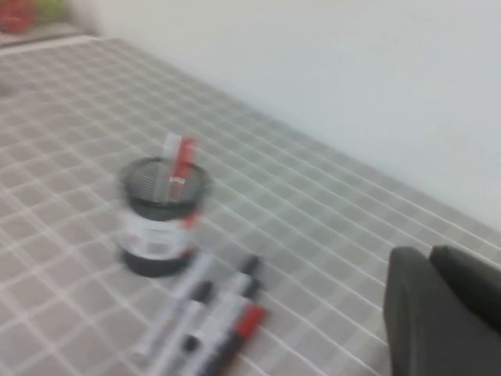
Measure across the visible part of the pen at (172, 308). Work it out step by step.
Physical span ≈ 2.0 cm
Endpoints: (165, 303), (182, 314)
Apparent span = sqrt((182 - 165)^2 + (314 - 303)^2) = 20 px
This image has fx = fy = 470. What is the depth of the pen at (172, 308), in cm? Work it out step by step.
Depth = focal length * physical span / apparent span = 470 * 2.0 / 20 = 47.0 cm
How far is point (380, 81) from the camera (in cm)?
71.7
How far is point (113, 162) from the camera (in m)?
0.664
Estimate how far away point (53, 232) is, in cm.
52.8
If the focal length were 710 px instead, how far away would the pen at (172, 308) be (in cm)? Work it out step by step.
Depth = focal length * physical span / apparent span = 710 * 2.0 / 20 = 71.0 cm
